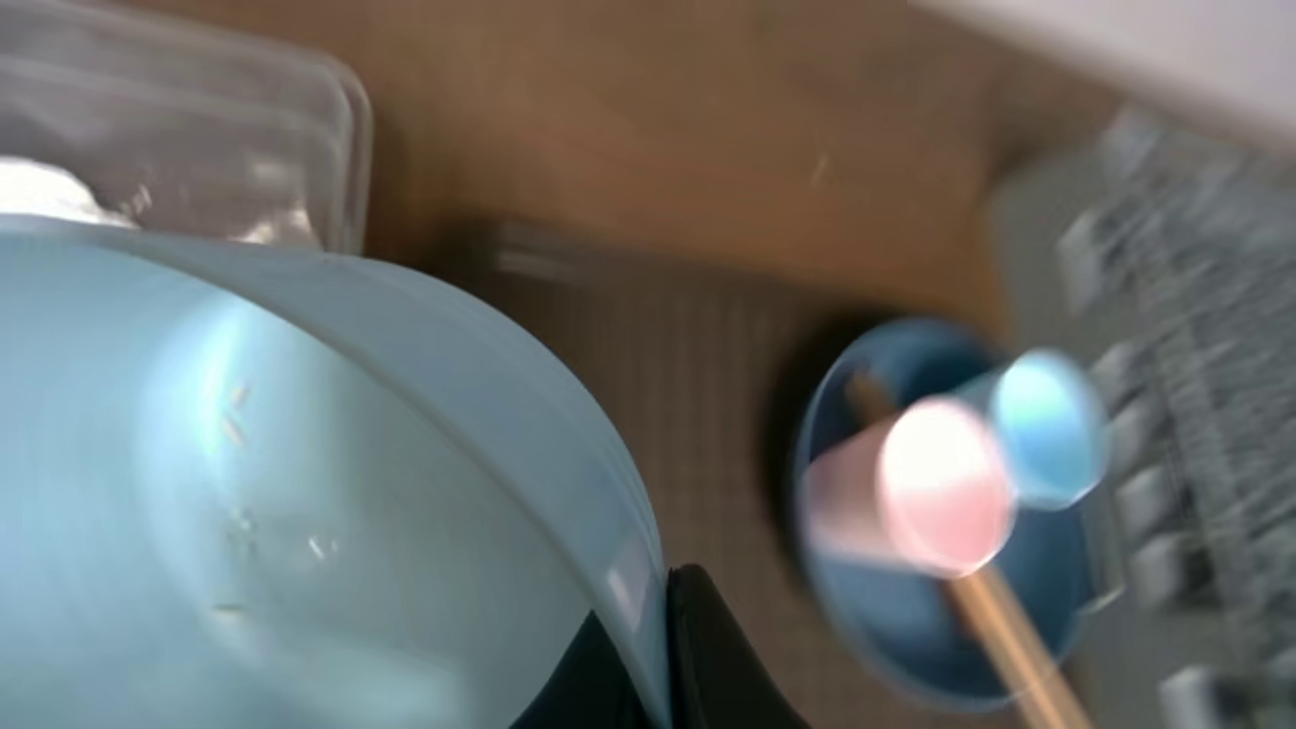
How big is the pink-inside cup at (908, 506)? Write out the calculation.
True size ≈ 9.8 cm
Edges: (827, 550), (1002, 456)
Size in pixels = √((1002 − 827)² + (550 − 456)²) = 199 px
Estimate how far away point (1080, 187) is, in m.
0.440
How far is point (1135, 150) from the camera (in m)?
0.477
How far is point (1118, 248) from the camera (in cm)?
42.2
